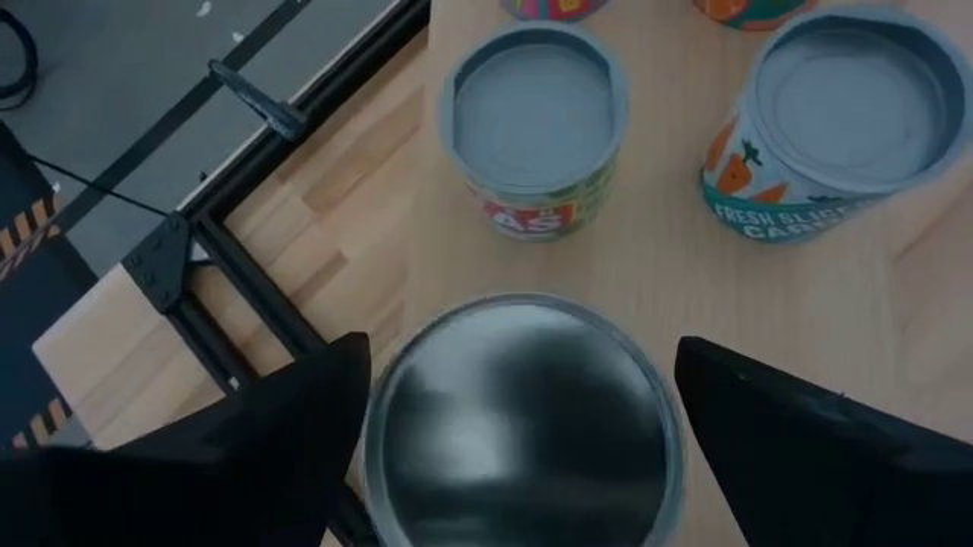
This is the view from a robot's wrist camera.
my fingertips and the can seen at (846,129): how far apart? -> 0.130 m.
